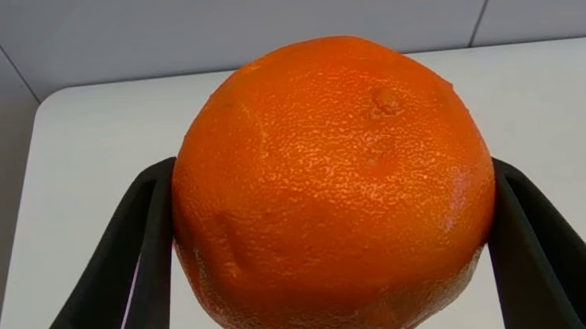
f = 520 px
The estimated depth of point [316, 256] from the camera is nine centimetres.
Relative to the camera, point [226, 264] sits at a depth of ten centimetres.
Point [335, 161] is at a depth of nine centimetres.
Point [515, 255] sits ten centimetres from the camera.
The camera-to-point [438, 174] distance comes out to nine centimetres.
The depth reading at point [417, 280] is nine centimetres.
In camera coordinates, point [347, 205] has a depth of nine centimetres.
